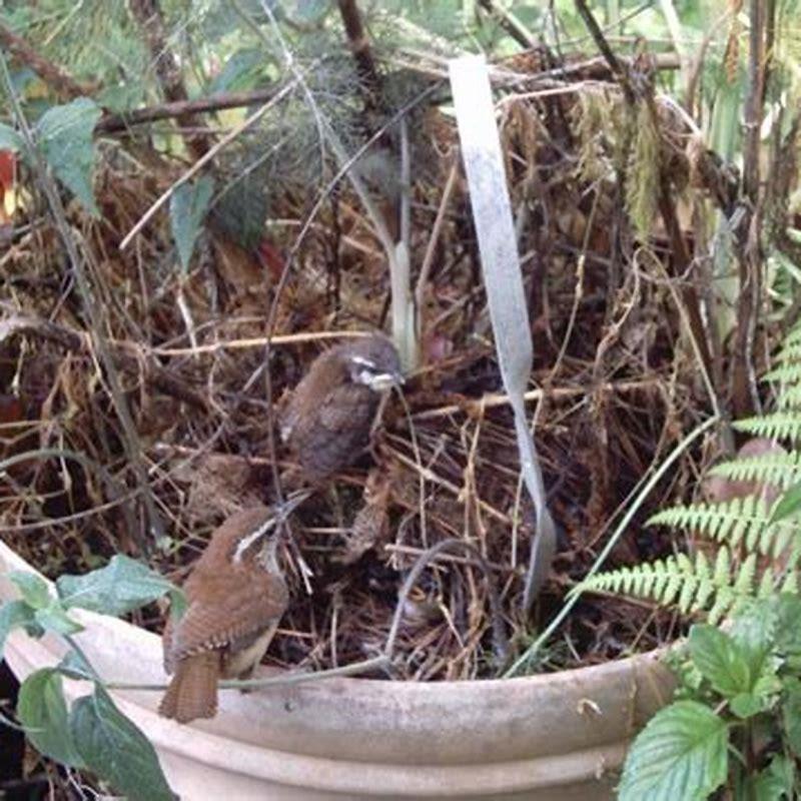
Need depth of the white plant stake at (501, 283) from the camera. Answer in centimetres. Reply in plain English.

In this image, the depth of the white plant stake at (501, 283) is roughly 130.9 centimetres.

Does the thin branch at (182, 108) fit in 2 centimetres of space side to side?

yes

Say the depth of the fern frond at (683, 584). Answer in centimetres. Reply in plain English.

The depth of the fern frond at (683, 584) is 136.6 centimetres.

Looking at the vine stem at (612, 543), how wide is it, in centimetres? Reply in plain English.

The vine stem at (612, 543) measures 0.4 centimetres across.

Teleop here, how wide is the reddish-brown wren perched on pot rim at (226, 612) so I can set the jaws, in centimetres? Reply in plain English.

The width across the reddish-brown wren perched on pot rim at (226, 612) works out to 5.2 centimetres.

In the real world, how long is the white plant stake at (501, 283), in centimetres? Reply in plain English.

At full length, the white plant stake at (501, 283) measures close to 28.1 centimetres.

